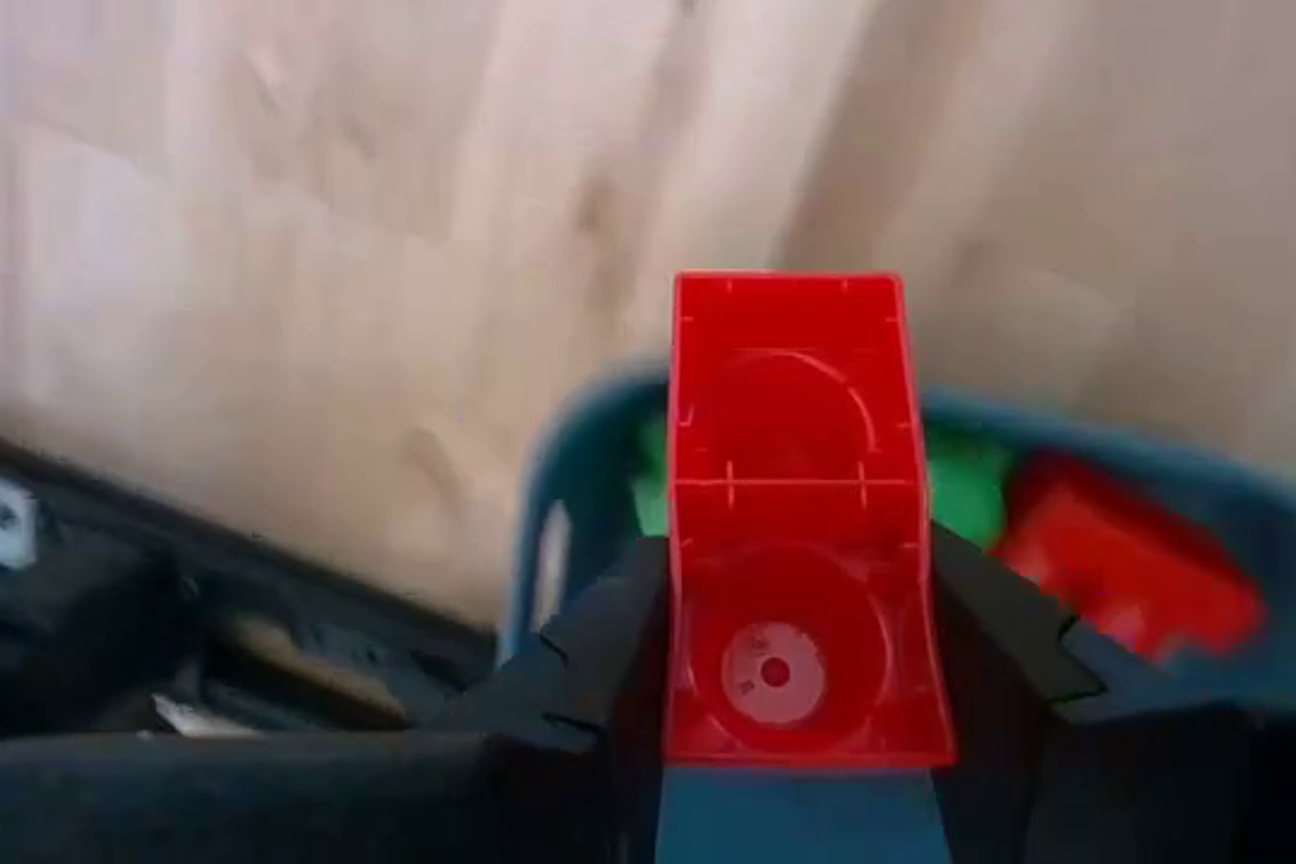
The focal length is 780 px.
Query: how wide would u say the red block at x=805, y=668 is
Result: 3.2 cm.
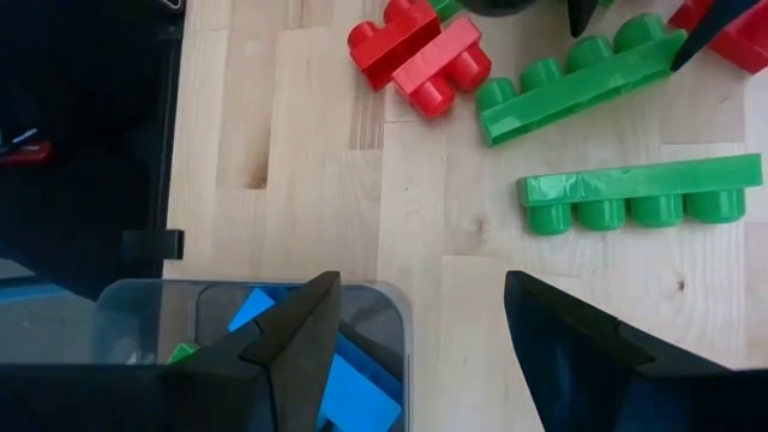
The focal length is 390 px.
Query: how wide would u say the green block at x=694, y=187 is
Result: 3.8 cm.
